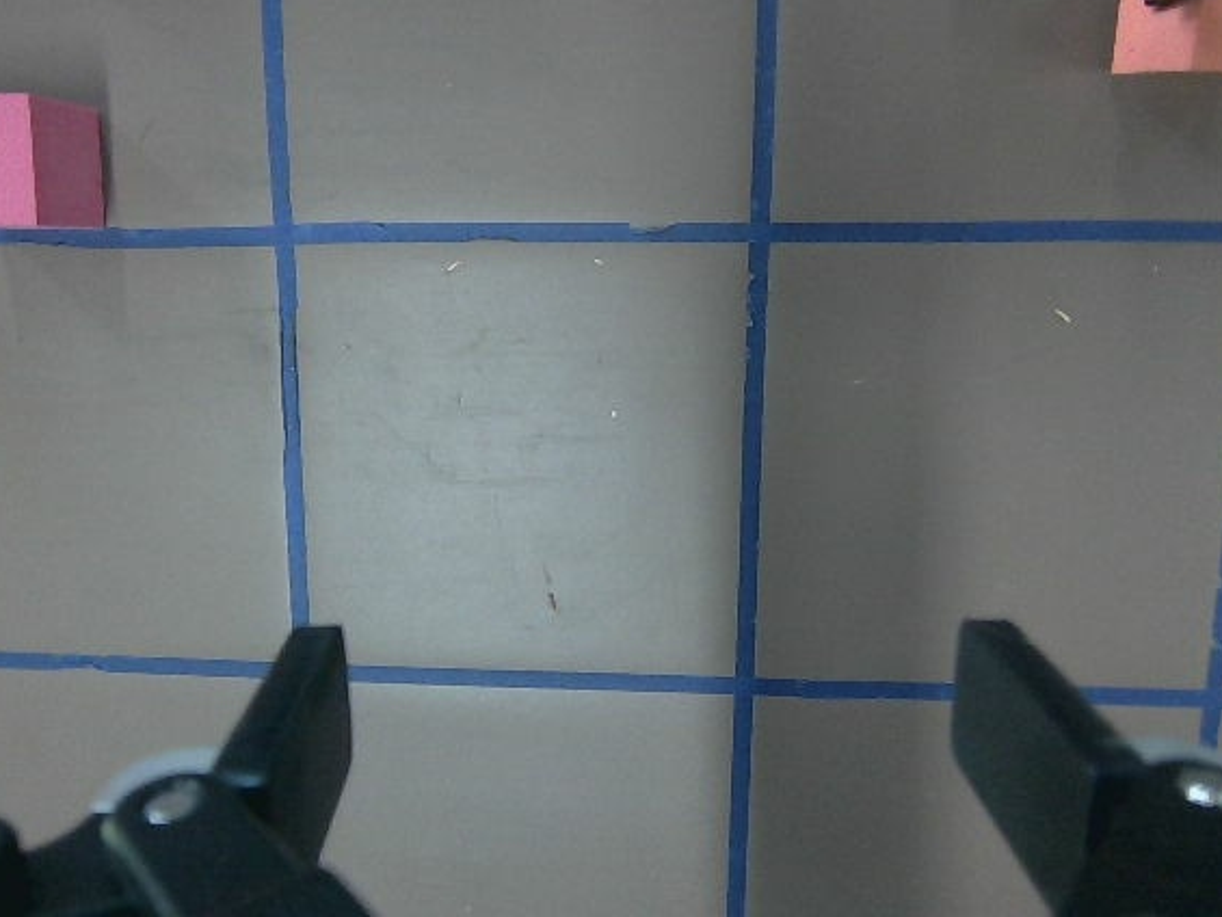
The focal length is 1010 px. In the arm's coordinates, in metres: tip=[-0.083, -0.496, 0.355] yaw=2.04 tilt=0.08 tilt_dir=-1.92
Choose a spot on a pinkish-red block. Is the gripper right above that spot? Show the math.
Pinkish-red block: at (1, 161)
Going straight down, the gripper lands at: (656, 366)
Offset right in the picture ≈ -0.298 m
Offset up in the picture ≈ 0.104 m
Picture right, in the arm's axes = (cos(yaw), sin(yaw)) = (cos(2.04), sin(2.04)) = (-0.452, 0.892)
Picture up, in the arm's axes = (-sin(yaw), cos(yaw)) = (-0.892, -0.452)
Move = offset right * picture right + offset up * picture up = -0.298 * (-0.452, 0.892) + 0.104 * (-0.892, -0.452) = (0.042, -0.313) m
New position = tip + move = (-0.083, -0.496) + (0.042, -0.313) = (-0.041, -0.809) m
Length of the move = sqrt(0.042^2 + (-0.313)^2) = 0.316 m
Lined up (within 0.02 m)? 0.316 >= 0.02, so no
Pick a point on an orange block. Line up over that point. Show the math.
Orange block: at (1197, 35)
Going straight down, the gripper lands at: (656, 366)
Offset right in the picture ≈ 0.227 m
Offset up in the picture ≈ 0.144 m
Picture right, in the arm's axes = (cos(yaw), sin(yaw)) = (cos(2.04), sin(2.04)) = (-0.452, 0.892)
Picture up, in the arm's axes = (-sin(yaw), cos(yaw)) = (-0.892, -0.452)
Move = offset right * picture right + offset up * picture up = 0.227 * (-0.452, 0.892) + 0.144 * (-0.892, -0.452) = (-0.231, 0.137) m
New position = tip + move = (-0.083, -0.496) + (-0.231, 0.137) = (-0.314, -0.359) m
Length of the move = sqrt((-0.231)^2 + 0.137^2) = 0.269 m
Lined up before the move (within 0.02 m)? 0.269 >= 0.02, so no
